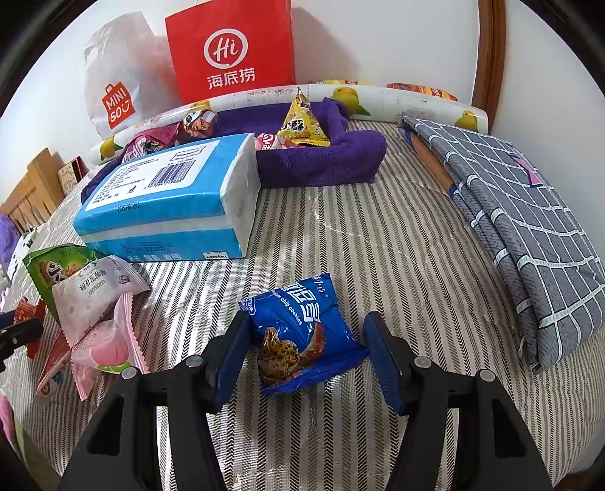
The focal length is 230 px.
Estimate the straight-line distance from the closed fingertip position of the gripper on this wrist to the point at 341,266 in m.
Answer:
0.042

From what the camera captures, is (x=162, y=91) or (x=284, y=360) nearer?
(x=284, y=360)

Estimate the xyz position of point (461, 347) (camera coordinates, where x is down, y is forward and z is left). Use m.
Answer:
(0.052, 0.106, -0.089)

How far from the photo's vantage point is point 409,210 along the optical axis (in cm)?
18.4

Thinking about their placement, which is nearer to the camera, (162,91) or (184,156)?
(184,156)

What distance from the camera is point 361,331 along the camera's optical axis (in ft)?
0.390

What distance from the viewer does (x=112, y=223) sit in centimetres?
12.2

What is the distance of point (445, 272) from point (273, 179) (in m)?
0.160

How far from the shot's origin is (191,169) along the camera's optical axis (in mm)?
126

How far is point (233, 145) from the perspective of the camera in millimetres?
145

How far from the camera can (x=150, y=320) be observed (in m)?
0.123

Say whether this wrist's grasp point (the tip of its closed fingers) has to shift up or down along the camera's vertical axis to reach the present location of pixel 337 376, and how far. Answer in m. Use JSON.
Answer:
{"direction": "down", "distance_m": 0.023}

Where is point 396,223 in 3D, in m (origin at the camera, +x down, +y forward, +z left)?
(-0.026, 0.173, -0.070)

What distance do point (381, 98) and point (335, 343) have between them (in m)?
0.377

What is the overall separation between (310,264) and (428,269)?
81 mm

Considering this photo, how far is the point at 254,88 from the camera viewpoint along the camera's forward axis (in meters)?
0.334

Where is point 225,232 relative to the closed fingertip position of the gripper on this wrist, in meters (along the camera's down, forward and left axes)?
(-0.051, 0.003, 0.050)

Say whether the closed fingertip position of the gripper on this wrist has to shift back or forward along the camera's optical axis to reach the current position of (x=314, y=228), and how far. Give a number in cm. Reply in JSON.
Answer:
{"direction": "forward", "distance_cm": 4.3}

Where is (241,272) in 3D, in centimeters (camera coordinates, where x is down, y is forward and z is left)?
(1.0, 14.8, 4.3)

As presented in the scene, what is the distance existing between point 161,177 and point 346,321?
0.147 metres

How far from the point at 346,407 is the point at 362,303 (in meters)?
0.059

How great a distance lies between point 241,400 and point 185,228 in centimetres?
10.3

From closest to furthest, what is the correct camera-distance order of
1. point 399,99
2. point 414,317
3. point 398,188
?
point 414,317, point 398,188, point 399,99

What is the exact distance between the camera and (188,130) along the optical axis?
0.814 ft

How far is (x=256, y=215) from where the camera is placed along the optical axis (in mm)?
185

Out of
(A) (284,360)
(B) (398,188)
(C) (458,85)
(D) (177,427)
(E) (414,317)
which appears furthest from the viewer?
(C) (458,85)

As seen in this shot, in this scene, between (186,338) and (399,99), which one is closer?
(186,338)
